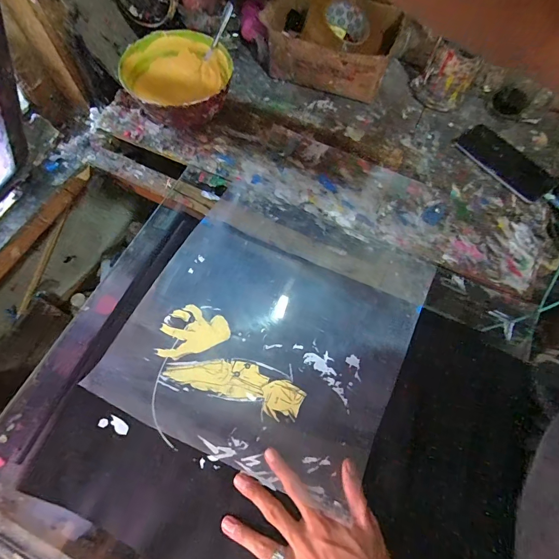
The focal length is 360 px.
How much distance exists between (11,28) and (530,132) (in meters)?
0.863

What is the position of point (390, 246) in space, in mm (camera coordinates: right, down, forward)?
(162, -48, 515)

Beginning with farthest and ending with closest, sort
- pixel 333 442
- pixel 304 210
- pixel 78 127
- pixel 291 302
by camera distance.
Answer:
pixel 78 127, pixel 304 210, pixel 291 302, pixel 333 442

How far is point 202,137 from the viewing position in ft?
1.942

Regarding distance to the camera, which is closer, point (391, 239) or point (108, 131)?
point (391, 239)

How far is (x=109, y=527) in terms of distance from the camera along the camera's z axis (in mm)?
394

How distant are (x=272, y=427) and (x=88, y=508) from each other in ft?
0.685

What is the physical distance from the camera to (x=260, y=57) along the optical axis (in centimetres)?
64.3

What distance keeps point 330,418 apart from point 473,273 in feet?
0.920

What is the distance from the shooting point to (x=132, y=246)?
52.8 cm

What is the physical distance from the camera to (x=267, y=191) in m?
0.549

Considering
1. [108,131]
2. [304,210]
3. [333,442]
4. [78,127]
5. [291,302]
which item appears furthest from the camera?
[78,127]

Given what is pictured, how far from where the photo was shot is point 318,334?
18.45 inches

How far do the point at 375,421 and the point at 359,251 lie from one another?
226 mm

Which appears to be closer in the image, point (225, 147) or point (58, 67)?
point (225, 147)

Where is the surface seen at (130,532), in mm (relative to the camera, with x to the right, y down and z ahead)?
(-156, 265, 393)

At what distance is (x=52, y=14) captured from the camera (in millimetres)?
592

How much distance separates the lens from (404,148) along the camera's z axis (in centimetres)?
57.9

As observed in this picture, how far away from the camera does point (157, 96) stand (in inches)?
23.23

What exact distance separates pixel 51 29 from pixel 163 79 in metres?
0.212

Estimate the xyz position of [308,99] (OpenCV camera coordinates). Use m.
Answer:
(0.052, -0.318, 0.619)

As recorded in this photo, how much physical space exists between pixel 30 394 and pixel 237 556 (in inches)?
11.84

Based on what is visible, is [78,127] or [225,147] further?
[78,127]
